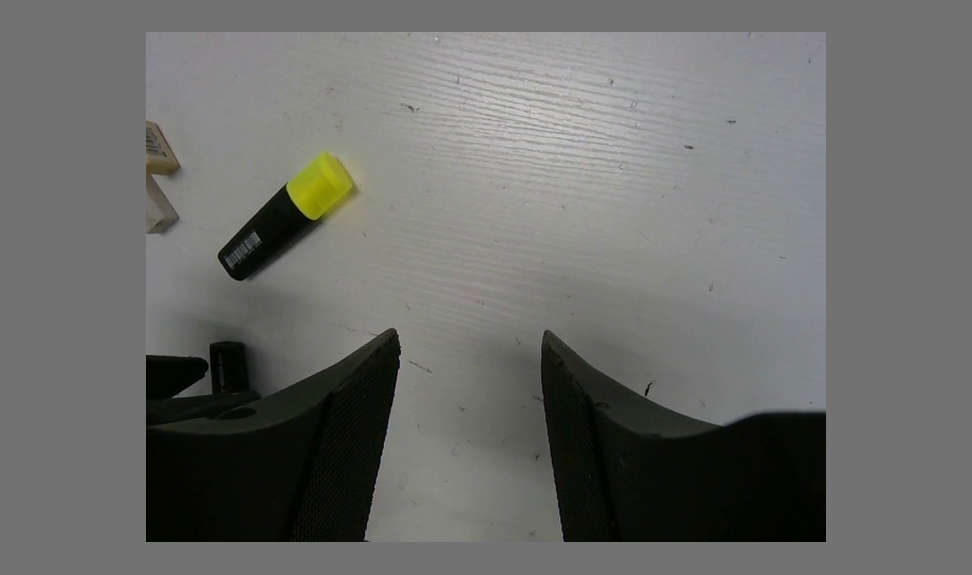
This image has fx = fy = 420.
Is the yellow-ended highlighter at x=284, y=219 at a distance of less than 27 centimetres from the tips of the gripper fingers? yep
